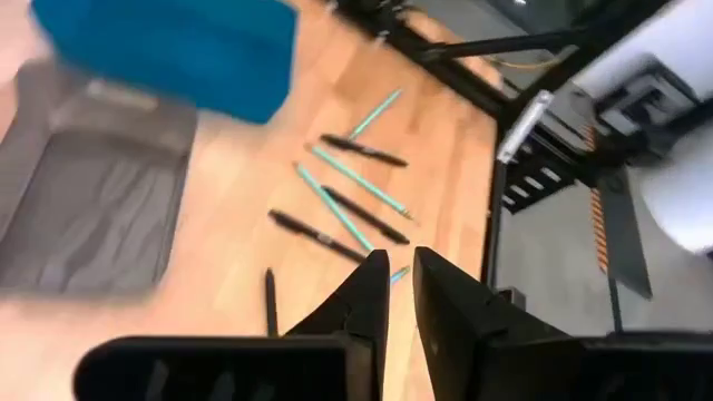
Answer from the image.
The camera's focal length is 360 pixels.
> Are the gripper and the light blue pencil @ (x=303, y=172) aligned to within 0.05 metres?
No
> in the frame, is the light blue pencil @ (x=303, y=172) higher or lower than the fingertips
The light blue pencil @ (x=303, y=172) is higher in the frame.
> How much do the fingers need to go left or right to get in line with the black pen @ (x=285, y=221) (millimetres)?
The off-center distance of the black pen @ (x=285, y=221) from the gripper centerline is 100 millimetres left.
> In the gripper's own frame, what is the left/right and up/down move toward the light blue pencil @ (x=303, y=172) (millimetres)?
To center the light blue pencil @ (x=303, y=172) on the tool axis, the gripper moves 86 millimetres left and 68 millimetres down.
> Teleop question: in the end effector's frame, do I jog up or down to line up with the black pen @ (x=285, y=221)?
To aim directly at the black pen @ (x=285, y=221), the end effector must shift, in its own frame, down.
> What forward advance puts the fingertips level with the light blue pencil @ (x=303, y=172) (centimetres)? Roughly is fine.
Projected onto the approach axis, the distance from the fingertips to the light blue pencil @ (x=303, y=172) comes to 37 centimetres.
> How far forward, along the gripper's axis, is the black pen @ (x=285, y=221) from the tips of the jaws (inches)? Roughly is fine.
The axial distance from the jaws to the black pen @ (x=285, y=221) is 12 inches.
